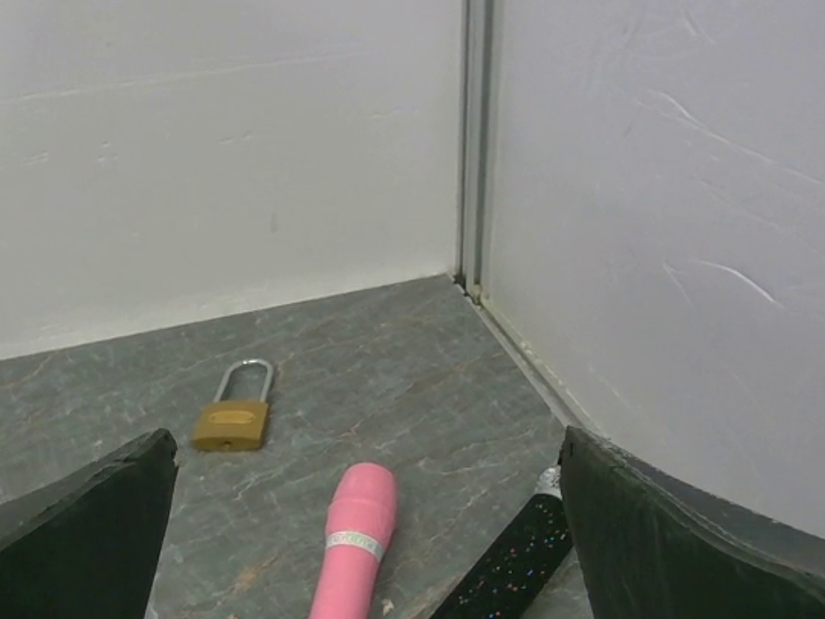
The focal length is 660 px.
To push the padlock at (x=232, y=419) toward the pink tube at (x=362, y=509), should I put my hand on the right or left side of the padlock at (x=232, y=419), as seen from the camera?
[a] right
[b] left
[b]
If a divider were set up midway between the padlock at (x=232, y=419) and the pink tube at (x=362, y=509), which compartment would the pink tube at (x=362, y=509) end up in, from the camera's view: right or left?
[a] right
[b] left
[a]
